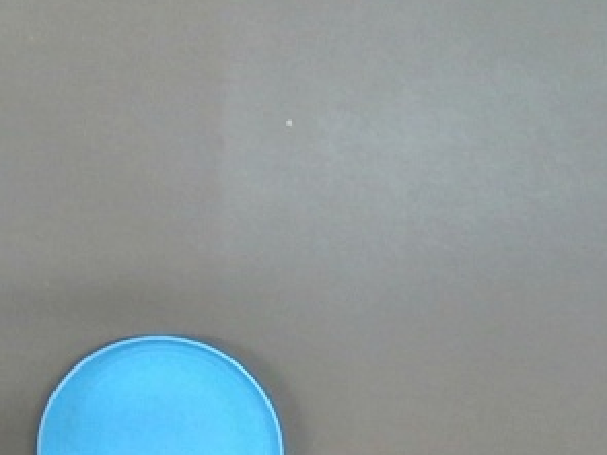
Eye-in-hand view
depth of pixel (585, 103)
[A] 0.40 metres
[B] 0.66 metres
B
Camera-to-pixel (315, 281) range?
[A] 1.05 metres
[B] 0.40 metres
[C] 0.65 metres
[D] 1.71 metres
C
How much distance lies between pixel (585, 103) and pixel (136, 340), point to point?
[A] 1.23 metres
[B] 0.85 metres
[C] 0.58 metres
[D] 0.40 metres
D
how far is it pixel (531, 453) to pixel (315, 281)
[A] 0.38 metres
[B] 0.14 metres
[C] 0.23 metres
C
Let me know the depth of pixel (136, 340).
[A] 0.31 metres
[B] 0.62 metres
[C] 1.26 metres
B
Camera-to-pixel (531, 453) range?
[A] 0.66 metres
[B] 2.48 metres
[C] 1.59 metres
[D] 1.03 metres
A
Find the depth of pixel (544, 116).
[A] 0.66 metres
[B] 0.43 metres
A
